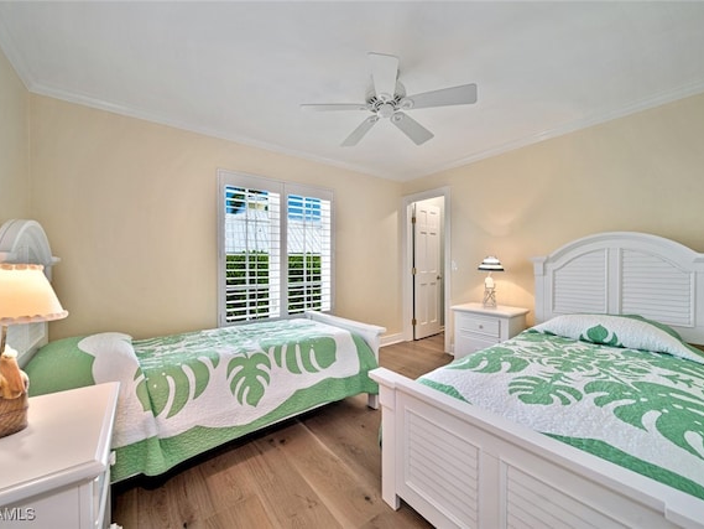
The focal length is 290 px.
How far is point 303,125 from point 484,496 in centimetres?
289

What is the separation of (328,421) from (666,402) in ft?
6.40

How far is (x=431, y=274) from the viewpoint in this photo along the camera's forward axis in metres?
4.72

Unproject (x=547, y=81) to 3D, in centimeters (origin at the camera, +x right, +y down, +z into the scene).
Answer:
(140, -132, 212)

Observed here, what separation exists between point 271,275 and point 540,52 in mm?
2828

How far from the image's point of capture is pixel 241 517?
56.1 inches

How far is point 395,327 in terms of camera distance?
14.4 feet

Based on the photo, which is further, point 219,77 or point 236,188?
point 236,188

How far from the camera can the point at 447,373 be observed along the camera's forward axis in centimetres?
158

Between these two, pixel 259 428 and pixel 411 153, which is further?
pixel 411 153

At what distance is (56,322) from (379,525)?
8.58ft

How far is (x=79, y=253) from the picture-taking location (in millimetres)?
2209

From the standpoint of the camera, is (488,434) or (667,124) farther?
(667,124)

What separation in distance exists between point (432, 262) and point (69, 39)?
4.45 metres

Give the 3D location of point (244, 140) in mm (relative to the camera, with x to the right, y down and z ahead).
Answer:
(-1123, -1285, 2981)

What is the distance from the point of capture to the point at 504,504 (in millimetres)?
1061

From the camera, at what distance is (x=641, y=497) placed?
748 mm

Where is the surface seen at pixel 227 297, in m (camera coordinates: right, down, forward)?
(-1.26, 0.34, 2.88)

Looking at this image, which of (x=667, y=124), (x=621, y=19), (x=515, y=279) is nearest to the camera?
(x=621, y=19)

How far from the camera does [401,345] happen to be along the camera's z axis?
4261 mm

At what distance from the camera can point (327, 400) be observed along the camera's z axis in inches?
87.6

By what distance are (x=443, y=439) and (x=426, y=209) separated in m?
3.83

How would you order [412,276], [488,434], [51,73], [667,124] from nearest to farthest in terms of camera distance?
[488,434] → [51,73] → [667,124] → [412,276]
